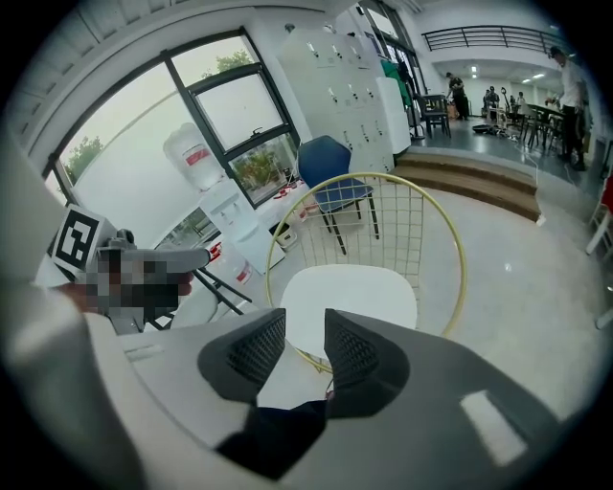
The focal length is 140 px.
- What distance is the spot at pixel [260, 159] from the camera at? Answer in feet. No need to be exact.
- Approximately 5ft.
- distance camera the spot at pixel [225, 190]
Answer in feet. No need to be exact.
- Approximately 3ft.
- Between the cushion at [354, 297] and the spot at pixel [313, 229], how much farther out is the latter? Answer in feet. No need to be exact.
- Approximately 4ft.
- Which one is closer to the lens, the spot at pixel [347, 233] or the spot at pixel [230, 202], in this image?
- The spot at pixel [230, 202].
